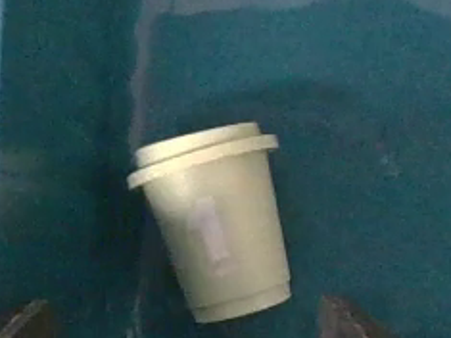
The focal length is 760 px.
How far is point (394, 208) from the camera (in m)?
0.191
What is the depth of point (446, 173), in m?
0.190
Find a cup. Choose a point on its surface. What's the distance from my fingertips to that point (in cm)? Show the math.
Where the fingertips would meet: at (153, 322), depth: about 14.9 cm
Cup: at (204, 179), depth: about 17.5 cm
Ahead = object depth - fingertip depth = 17.5 - 14.9 = 2.6 cm
Right of the fingertips: about 1.1 cm
Down from the fingertips: about -3.0 cm
Total distance = sqrt(ahead^2 + right^2 + down^2) = sqrt(2.6^2 + 1.1^2 + (-3.0)^2) = 4.1 cm
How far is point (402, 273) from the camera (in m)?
0.189
